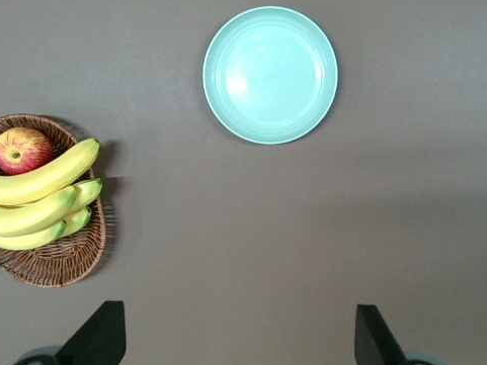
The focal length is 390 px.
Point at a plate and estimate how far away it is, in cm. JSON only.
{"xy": [269, 63], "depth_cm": 59.3}
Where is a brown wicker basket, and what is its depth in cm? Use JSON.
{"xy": [61, 263], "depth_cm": 65.0}
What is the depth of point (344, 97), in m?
0.605
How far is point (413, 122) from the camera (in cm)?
60.9
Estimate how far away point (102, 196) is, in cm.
64.0
